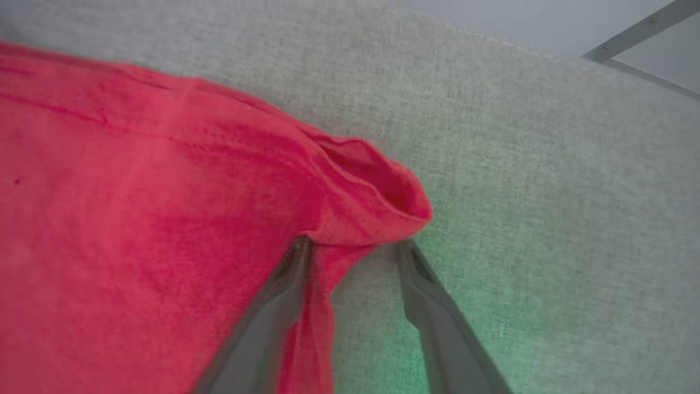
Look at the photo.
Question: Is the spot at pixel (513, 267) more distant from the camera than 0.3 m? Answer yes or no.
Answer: No.

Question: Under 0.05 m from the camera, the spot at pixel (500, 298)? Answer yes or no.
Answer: No.

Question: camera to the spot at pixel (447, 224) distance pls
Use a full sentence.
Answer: Measured from the camera, the spot at pixel (447, 224) is 0.114 m away.

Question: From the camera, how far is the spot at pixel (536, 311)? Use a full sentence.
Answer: The range from the camera to the spot at pixel (536, 311) is 0.114 m.

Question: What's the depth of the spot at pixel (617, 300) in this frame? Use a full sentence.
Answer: Measured from the camera, the spot at pixel (617, 300) is 0.114 m away.

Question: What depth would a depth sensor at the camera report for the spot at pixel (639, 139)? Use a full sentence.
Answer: The camera sees the spot at pixel (639, 139) at a depth of 0.120 m.

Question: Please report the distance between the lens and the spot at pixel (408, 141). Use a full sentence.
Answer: By my estimate, the spot at pixel (408, 141) is 0.116 m from the camera.

